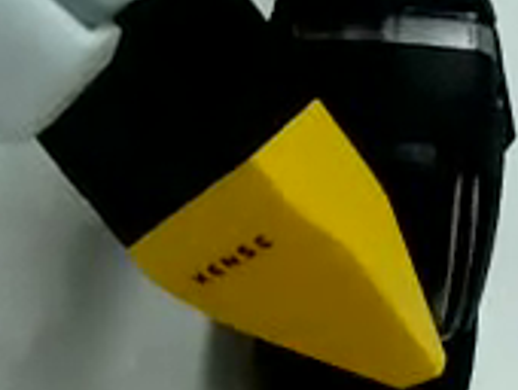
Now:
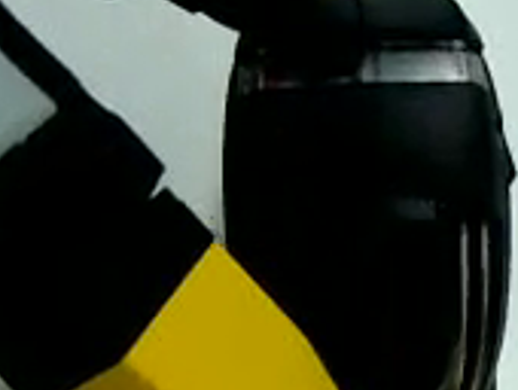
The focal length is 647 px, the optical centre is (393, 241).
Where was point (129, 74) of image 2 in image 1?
hidden
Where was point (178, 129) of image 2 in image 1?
hidden
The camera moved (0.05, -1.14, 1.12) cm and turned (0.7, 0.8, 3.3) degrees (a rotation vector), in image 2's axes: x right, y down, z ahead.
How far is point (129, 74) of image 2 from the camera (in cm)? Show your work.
Match in image 1: hidden, so can't triangulate
Depth by eye ≈ 23.5 cm
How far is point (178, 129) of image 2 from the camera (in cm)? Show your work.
Match in image 1: hidden, so can't triangulate
Depth by eye ≈ 21.3 cm
